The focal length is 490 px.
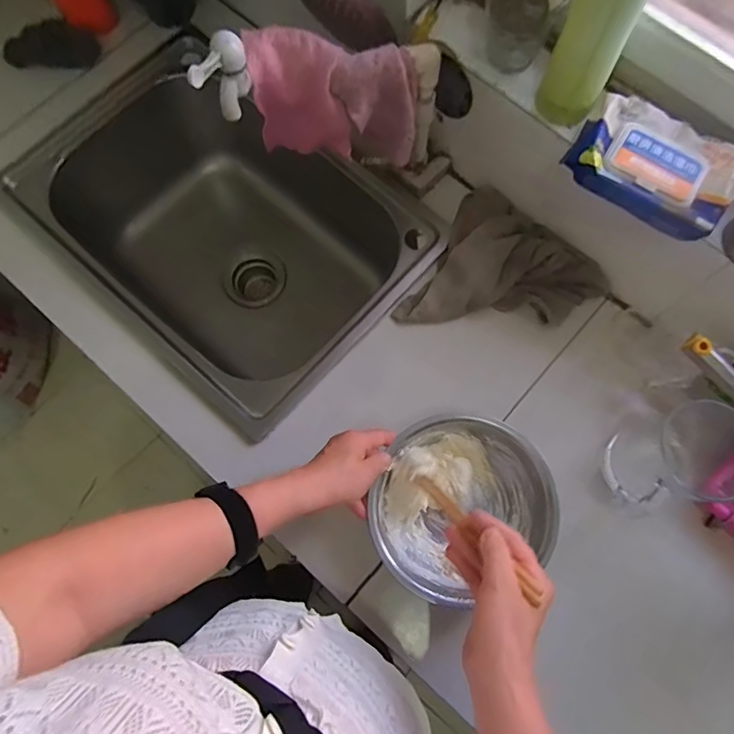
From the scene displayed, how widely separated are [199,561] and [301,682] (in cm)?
12.3

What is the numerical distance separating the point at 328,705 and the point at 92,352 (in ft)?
1.881

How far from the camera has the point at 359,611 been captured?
1.831ft

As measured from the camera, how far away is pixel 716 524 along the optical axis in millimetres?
565

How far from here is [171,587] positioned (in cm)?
37.6

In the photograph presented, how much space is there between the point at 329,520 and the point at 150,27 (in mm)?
825

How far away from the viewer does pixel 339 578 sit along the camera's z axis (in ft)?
1.955

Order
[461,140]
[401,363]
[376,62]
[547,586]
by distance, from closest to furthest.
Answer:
[547,586] < [376,62] < [401,363] < [461,140]

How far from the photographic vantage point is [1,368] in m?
1.338

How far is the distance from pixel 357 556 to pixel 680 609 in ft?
1.338

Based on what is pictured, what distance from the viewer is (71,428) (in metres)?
1.456

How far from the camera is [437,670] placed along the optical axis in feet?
1.725

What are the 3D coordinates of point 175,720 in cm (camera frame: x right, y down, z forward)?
(-8.8, 16.4, 22.1)

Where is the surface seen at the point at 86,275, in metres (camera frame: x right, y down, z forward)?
(-0.426, -0.136, 0.786)

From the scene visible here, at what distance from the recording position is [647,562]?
1.992ft

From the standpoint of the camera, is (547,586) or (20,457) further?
(20,457)

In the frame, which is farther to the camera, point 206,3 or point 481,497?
point 206,3

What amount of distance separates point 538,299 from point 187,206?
0.639 metres

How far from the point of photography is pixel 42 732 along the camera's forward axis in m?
0.197

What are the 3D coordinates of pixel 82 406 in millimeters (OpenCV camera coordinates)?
(-820, 118, 1460)

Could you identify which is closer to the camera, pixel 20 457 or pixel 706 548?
pixel 706 548

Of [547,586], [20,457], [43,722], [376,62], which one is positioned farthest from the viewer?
[20,457]

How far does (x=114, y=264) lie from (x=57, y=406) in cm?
74.9
